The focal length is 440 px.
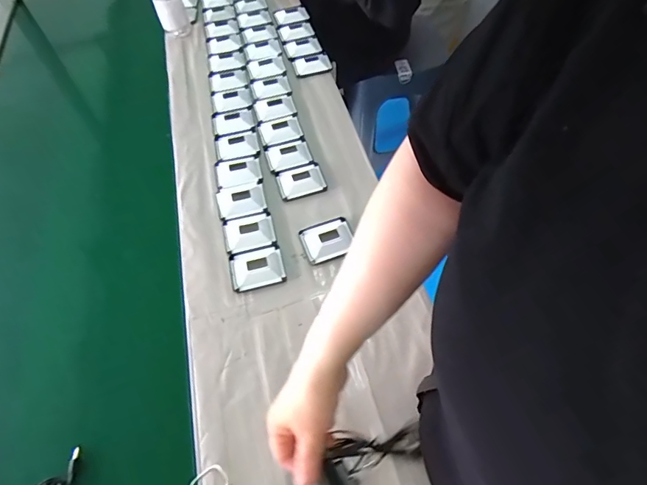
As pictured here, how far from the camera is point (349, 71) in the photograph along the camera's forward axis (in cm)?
128.8

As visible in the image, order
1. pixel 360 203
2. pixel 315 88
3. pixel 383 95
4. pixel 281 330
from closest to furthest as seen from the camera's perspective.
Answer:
pixel 281 330 < pixel 360 203 < pixel 315 88 < pixel 383 95

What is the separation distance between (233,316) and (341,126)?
60.4 centimetres

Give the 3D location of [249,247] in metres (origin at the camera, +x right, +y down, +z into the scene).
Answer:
(-0.117, 0.008, 0.695)

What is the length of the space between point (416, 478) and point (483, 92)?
0.41 meters

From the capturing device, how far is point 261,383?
57.3 cm

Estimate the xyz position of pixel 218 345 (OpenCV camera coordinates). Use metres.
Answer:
(-0.144, 0.142, 0.612)

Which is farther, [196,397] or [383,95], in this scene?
[383,95]

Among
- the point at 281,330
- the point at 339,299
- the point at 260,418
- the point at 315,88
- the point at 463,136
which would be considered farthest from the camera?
the point at 315,88

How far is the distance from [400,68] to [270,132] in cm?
74.1

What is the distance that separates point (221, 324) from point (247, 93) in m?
0.52

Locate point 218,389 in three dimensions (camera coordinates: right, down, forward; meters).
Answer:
(-0.137, 0.193, 0.583)

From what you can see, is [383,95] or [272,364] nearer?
[272,364]

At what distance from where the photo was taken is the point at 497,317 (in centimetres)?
23.4

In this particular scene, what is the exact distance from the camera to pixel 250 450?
53.1 cm

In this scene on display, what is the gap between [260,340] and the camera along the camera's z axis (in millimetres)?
607

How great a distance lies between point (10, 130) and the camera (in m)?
1.31

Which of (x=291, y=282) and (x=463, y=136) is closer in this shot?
(x=463, y=136)

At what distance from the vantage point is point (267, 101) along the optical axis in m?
0.90

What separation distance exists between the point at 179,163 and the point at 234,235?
0.21 metres

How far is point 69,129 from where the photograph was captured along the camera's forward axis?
155.0cm

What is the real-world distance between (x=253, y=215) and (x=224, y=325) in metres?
0.20

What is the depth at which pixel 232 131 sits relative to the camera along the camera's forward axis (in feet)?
2.83
